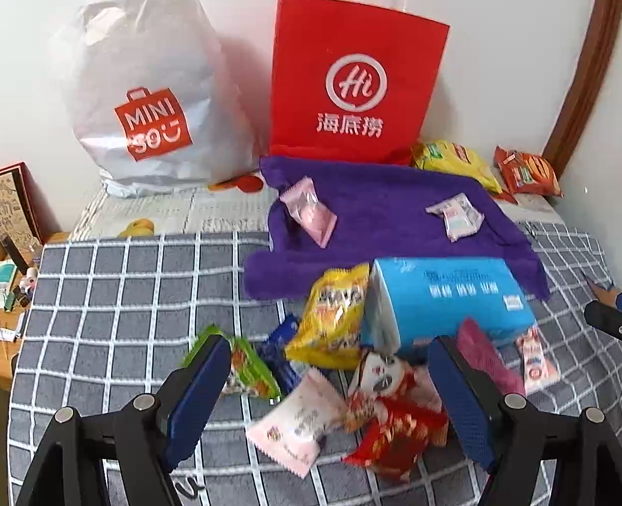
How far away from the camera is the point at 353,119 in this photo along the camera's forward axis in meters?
0.412

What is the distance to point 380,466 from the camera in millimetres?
169

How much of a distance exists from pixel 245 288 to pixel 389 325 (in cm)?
13.9

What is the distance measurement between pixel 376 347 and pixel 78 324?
30.1cm

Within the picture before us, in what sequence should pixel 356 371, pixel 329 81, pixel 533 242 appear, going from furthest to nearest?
pixel 533 242 > pixel 329 81 > pixel 356 371

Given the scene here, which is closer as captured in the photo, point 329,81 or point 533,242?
point 329,81

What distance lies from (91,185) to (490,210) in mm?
773

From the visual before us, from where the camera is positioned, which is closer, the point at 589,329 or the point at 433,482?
the point at 433,482

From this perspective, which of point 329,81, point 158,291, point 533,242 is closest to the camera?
point 158,291

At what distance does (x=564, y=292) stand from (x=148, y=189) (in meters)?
0.633

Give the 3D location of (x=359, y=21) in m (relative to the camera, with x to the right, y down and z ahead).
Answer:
(0.056, -0.295, 0.305)

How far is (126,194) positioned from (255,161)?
20.6cm

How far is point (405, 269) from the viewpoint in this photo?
10.40 inches

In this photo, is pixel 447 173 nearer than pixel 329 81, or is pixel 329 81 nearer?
pixel 329 81

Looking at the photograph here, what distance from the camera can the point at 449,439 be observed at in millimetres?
203

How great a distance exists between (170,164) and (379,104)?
0.992 feet

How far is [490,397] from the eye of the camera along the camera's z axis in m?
0.067

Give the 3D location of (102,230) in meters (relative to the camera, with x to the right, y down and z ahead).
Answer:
(-0.283, -0.032, 0.345)

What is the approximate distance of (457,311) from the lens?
0.780 feet

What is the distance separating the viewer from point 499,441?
55 millimetres

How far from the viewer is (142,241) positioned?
0.316 m

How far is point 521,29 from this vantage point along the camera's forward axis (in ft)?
1.255

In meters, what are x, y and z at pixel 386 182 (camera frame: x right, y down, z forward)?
(0.114, -0.108, 0.453)
